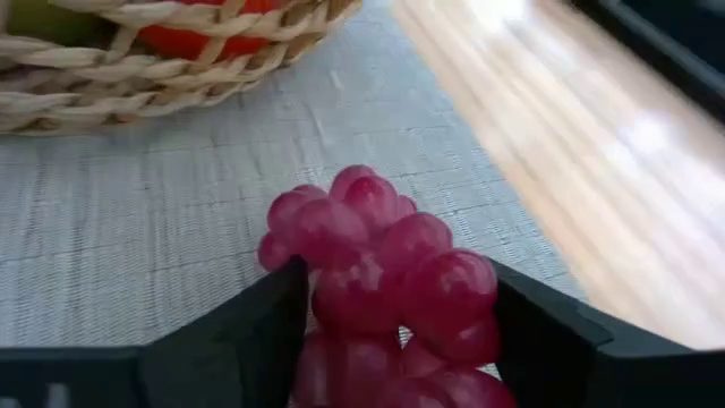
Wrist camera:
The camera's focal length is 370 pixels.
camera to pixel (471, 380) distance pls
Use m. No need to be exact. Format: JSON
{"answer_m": 0.08}
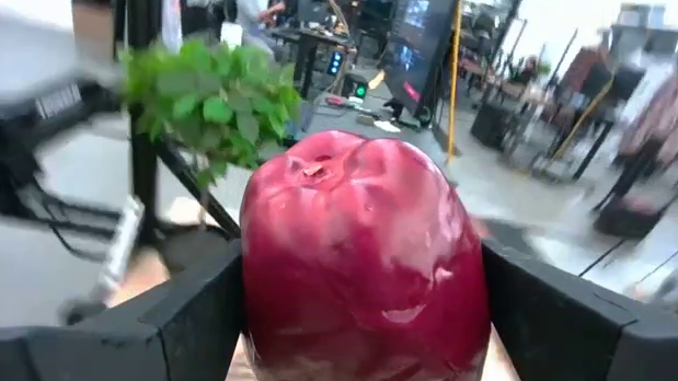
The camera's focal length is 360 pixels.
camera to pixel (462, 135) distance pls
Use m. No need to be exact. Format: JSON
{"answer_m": 5.07}
